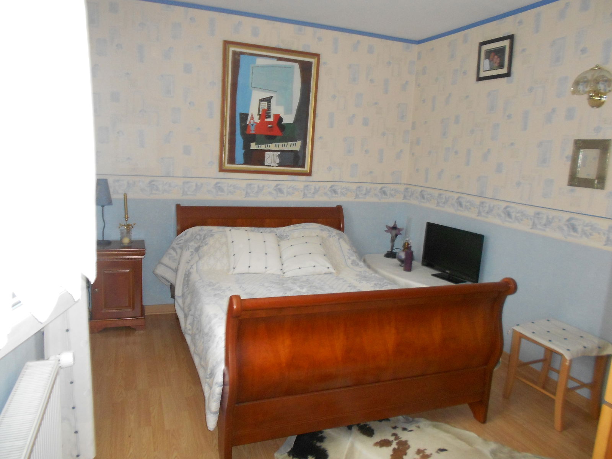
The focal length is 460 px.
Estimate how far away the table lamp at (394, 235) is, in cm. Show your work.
Edge pixels: (395, 221), (390, 258)
Actual size ≈ 36.3 cm
Size in pixels = sqrt((395 - 390)^2 + (258 - 221)^2) = 37 px
Distance from the camera = focal length * actual size / size in pixels = 460 * 36.3 / 37 = 451.3 cm
